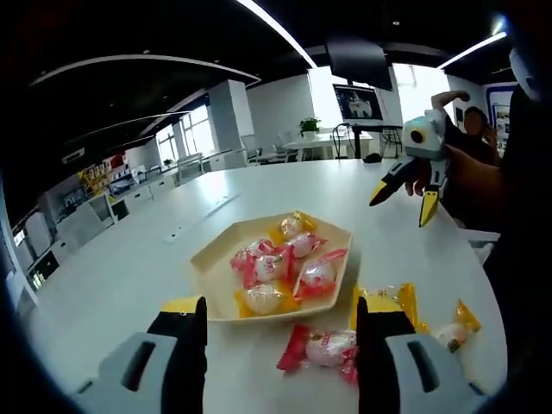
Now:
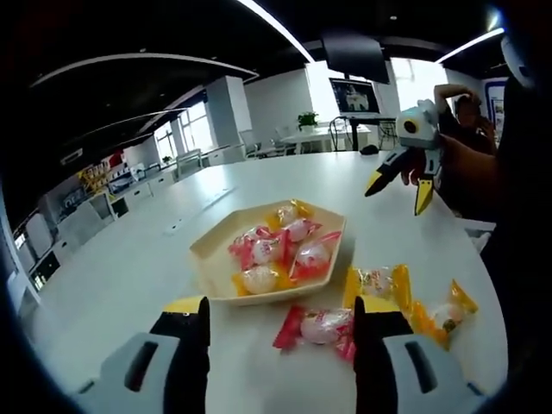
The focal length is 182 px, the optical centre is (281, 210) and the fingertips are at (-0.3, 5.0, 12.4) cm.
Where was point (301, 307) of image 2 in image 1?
[306, 327]
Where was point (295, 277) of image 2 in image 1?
[299, 296]
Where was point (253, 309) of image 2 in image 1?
[256, 329]
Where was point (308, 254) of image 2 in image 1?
[314, 274]
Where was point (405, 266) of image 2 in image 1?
[412, 285]
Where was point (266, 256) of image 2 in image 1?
[270, 274]
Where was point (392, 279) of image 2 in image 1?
[398, 299]
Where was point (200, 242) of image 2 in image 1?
[201, 255]
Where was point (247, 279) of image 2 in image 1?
[250, 298]
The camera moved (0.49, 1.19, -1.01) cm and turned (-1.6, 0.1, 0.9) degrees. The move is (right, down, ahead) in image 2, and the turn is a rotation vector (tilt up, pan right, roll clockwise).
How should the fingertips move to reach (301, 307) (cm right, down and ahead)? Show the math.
In image 1: (306, 327)
Lens distortion: too large to triangulate
Depth by eye: about 15.9 cm
Right of the camera: about 2.0 cm
Down from the camera: about 9.4 cm
Offset = (right, down, depth) - fingertips = (2.0, 9.4, 15.9) - (-0.3, 5.0, 12.4) = (2.3, 4.4, 3.5) cm
If I closed now, would that point be between the fingertips? no
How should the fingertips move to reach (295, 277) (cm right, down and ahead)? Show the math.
In image 1: (299, 296)
Lens distortion: too large to triangulate
Depth by eye: about 18.1 cm
Right of the camera: about 1.4 cm
Down from the camera: about 7.0 cm
Offset = (right, down, depth) - fingertips = (1.4, 7.0, 18.1) - (-0.3, 5.0, 12.4) = (1.7, 2.0, 5.7) cm
If I closed now, would that point be between the fingertips? no
